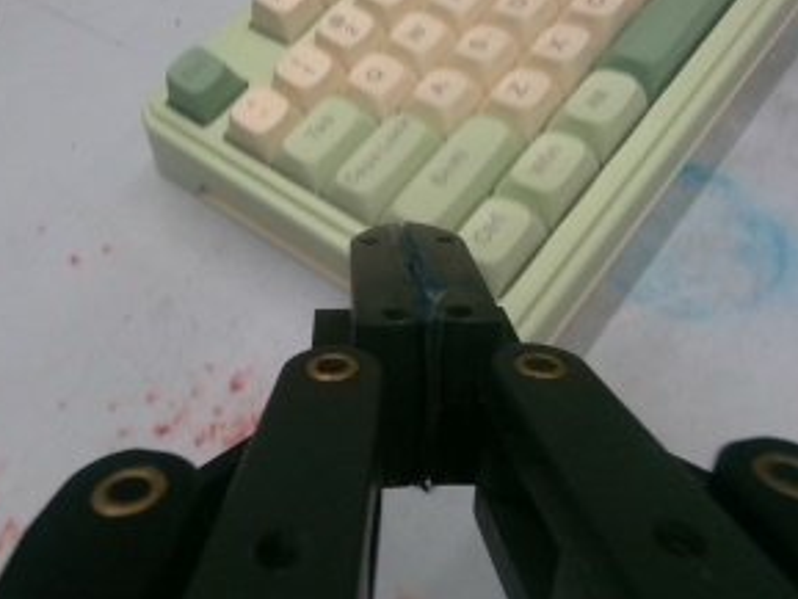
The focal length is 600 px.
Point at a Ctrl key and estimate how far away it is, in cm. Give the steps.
Pixel: (205, 86)
Endpoints: (176, 109), (223, 62)
Size in pixels = sqrt((223 - 176)^2 + (109 - 62)^2) = 66 px
Physical size ≈ 2.0 cm
Distance = focal length * physical size / size in pixels = 600 * 2.0 / 66 = 18.2 cm
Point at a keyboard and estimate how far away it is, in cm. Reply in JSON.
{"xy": [492, 111], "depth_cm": 15.8}
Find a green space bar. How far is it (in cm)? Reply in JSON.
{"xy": [653, 48], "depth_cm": 15.5}
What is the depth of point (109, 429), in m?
0.17
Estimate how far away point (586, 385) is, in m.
0.08
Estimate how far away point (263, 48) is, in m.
0.19
